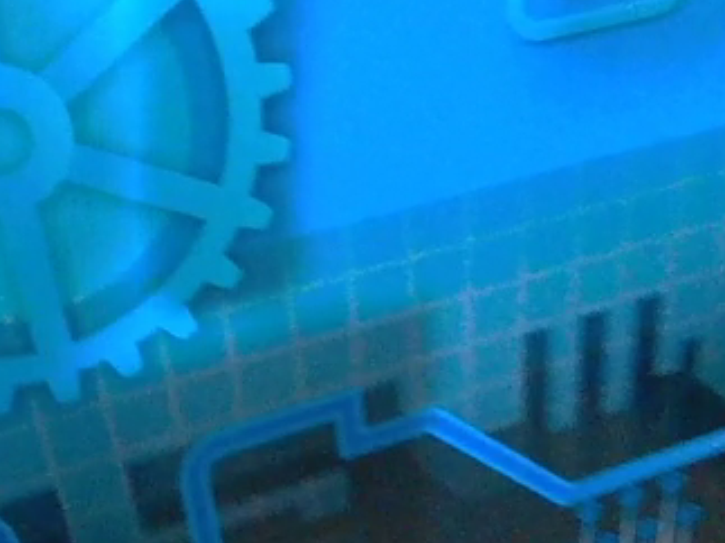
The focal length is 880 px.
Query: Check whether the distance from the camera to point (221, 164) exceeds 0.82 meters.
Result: No.
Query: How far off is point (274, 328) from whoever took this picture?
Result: Approximately 0.492 meters.
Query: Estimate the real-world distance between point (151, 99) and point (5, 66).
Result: Approximately 0.069 meters.
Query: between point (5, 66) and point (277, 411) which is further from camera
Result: Point (277, 411).
